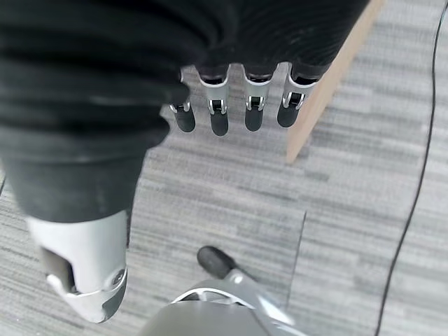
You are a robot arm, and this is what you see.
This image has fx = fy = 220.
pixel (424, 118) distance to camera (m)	0.600
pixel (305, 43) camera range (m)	0.076
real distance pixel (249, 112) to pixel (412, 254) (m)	0.647
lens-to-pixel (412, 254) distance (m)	0.548
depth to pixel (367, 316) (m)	0.540
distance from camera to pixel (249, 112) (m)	0.181
